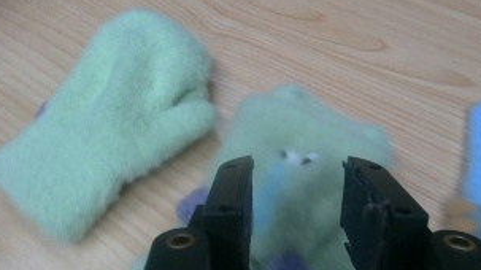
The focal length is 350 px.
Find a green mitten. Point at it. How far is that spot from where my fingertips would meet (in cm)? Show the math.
Where the fingertips would meet: at (291, 197), depth ~ 11.2 cm
Green mitten: at (127, 110), depth ~ 15.3 cm
Ahead = object depth - fingertip depth = 15.3 - 11.2 = 4.1 cm
Right of the fingertips ~ -7.0 cm
Down from the fingertips ~ -3.6 cm
Total distance = sqrt(ahead**2 + right**2 + down**2) = sqrt(4.1**2 + (-7.0)**2 + (-3.6)**2) = 8.9 cm
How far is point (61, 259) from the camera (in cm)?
14.7
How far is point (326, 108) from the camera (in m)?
0.176
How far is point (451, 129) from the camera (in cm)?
17.1
